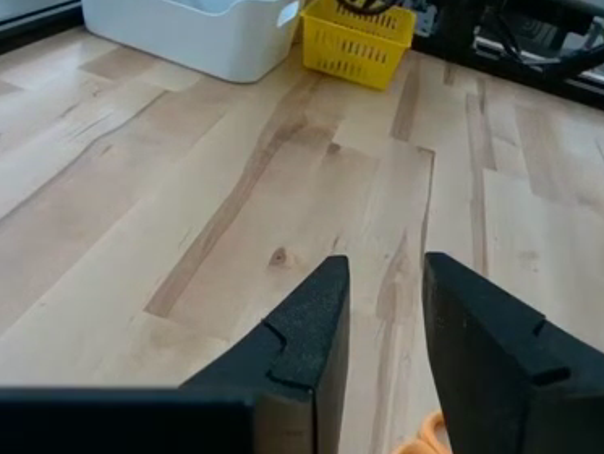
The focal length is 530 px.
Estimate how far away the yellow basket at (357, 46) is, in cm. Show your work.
Actual size ≈ 10.3 cm
Opposite edges: (303, 28), (404, 51)
Size in the image = √((404 − 303)² + (51 − 28)²) = 104 px
Depth = focal length × actual size ÷ size in the image = 530 × 10.3 ÷ 104 = 52.5 cm
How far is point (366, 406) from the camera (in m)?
0.239
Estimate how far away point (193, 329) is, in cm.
25.1
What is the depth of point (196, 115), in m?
0.419
